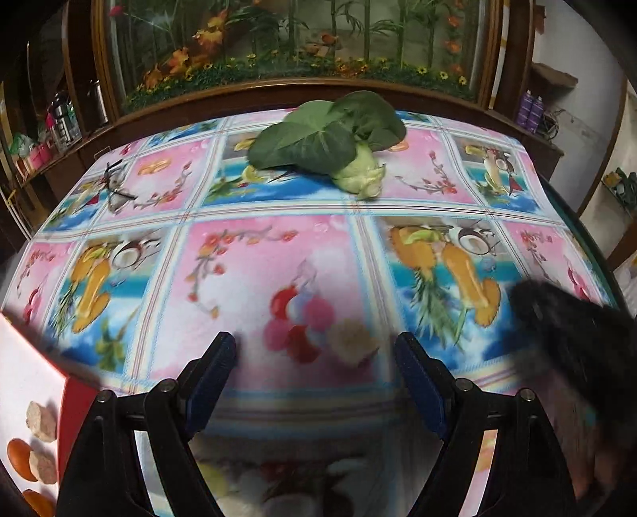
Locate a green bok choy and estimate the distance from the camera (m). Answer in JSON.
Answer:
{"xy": [339, 139], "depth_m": 0.167}

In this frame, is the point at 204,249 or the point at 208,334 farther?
the point at 204,249

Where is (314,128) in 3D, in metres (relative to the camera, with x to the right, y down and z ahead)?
(-0.001, -0.116, 0.179)

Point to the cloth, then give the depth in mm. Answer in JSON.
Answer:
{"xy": [278, 259], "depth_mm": 152}

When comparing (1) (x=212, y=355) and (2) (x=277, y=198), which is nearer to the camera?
(1) (x=212, y=355)

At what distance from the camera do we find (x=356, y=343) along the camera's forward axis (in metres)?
0.118

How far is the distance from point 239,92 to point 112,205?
0.811m

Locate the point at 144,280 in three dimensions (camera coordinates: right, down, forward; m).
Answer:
(-0.119, 0.007, 0.140)

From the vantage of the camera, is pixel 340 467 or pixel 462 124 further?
pixel 462 124

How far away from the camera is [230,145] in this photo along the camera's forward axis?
24.0 cm

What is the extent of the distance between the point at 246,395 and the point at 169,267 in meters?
0.102

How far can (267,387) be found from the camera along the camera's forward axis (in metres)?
0.103

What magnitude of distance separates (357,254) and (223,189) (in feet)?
0.450

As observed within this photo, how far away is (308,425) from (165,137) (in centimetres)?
37.2

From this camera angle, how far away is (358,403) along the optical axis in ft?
0.323

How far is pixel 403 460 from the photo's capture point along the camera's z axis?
0.261 feet

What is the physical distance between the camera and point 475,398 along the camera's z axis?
0.059 m

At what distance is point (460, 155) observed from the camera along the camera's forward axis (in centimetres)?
24.0

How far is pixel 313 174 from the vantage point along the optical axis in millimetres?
217
